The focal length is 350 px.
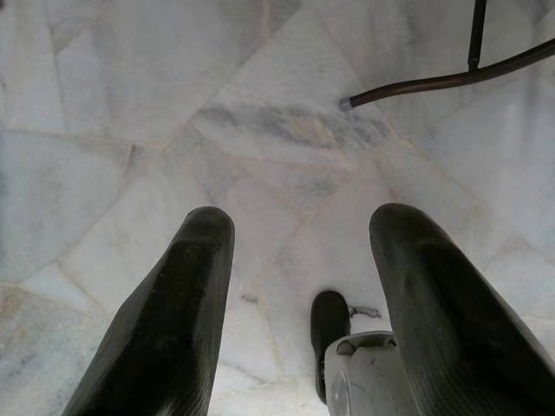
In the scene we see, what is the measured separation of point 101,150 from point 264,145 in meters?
0.33

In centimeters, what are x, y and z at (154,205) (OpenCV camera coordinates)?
(-24.8, -0.3, 69.7)

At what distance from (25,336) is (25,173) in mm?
323

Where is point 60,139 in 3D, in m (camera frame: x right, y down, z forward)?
(-0.458, -0.140, 0.730)

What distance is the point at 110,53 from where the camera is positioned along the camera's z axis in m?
0.76

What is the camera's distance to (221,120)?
71.5 centimetres

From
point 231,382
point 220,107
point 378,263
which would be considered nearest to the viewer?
point 378,263

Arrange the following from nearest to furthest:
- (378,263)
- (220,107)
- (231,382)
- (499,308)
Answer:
1. (499,308)
2. (378,263)
3. (231,382)
4. (220,107)

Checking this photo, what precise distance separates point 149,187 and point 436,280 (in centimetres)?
70.1

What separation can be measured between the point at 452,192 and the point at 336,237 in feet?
0.78

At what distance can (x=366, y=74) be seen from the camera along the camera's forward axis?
2.347 ft

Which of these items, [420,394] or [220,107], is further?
[220,107]

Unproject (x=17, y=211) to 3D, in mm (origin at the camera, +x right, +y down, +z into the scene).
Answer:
(-532, 9, 711)

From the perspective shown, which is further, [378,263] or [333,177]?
[333,177]

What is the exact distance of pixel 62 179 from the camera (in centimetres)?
71.6

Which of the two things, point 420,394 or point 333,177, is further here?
point 333,177

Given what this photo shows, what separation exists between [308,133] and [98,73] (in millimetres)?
469

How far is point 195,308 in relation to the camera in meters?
0.06

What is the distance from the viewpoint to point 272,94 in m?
0.72

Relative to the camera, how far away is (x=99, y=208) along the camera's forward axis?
2.304 feet

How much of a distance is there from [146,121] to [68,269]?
33.0 centimetres

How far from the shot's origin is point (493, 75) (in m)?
0.55

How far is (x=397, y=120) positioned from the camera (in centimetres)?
69.8
